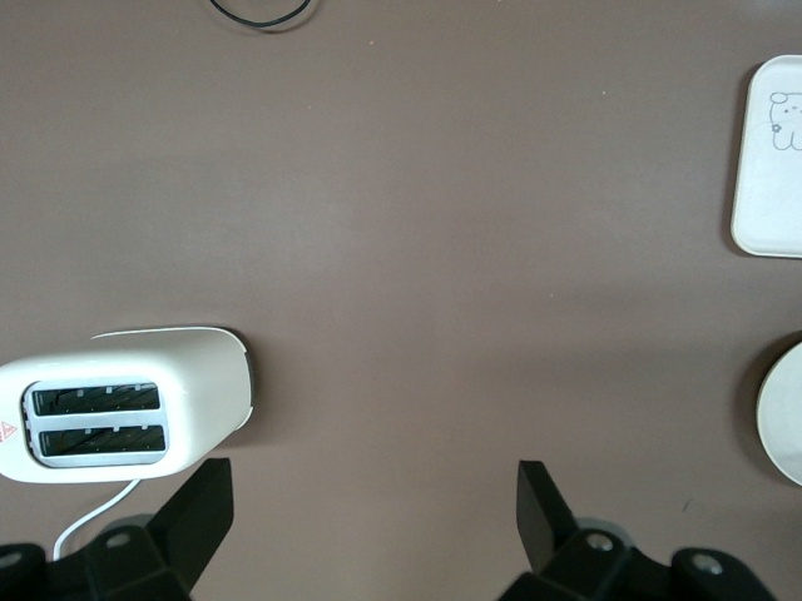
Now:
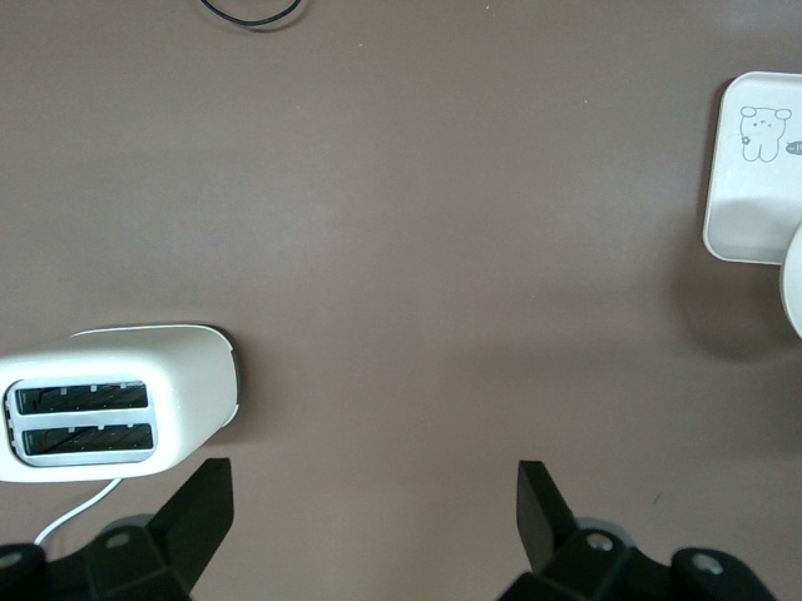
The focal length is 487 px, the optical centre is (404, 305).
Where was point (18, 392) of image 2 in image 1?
[35, 393]
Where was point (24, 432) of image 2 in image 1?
[41, 433]
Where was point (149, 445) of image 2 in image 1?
[161, 446]
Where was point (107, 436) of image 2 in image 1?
[122, 437]
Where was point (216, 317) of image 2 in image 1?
[230, 319]
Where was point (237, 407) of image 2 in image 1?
[251, 409]
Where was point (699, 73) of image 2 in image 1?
[725, 58]
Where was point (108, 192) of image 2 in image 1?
[124, 196]
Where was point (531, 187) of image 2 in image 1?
[549, 182]
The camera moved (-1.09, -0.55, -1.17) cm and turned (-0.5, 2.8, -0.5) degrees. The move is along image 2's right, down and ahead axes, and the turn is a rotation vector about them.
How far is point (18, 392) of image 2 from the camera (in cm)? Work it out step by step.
Same point in image 1: (35, 393)
Lens distortion: small
With the camera's turn undone = (35, 393) rotated by (0.5, -2.8, 0.5) degrees = (-4, 389)
Disparity in x = -4 − 18 = -22 px
Pixels from centre = -4 − 404 = -408 px
Depth = (focal length × move right − pixels from centre × move ahead) / disparity = (487 × (-1.09) − (-408) × (-1.17)) / (-22) = (-530.83 − 477.36) / (-22) = -1008.19 / (-22) = 45.8 cm
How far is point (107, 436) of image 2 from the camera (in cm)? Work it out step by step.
Same point in image 1: (122, 437)
Lens distortion: small
With the camera's turn undone = (122, 437) rotated by (0.5, -2.8, 0.5) degrees = (89, 434)
Disparity in x = 89 − 107 = -18 px
Pixels from centre = 89 − 404 = -315 px
Depth = (focal length × move right − pixels from centre × move ahead) / disparity = (487 × (-1.09) − (-315) × (-1.17)) / (-18) = (-530.83 − 368.55) / (-18) = -899.38 / (-18) = 50.0 cm
